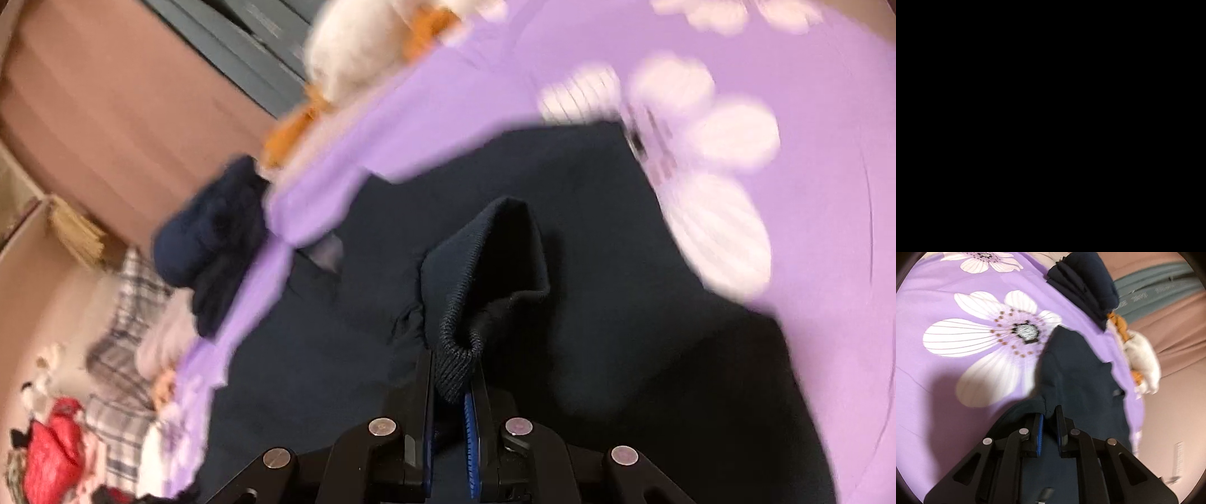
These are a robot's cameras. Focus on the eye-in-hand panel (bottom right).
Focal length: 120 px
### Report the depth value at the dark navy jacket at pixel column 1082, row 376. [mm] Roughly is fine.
205

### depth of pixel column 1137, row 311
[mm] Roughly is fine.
700

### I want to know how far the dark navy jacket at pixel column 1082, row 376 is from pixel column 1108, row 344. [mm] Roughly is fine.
266

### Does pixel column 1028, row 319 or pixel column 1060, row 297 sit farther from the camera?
pixel column 1060, row 297

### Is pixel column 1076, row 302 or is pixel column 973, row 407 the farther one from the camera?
pixel column 1076, row 302

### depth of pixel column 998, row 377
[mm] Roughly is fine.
115

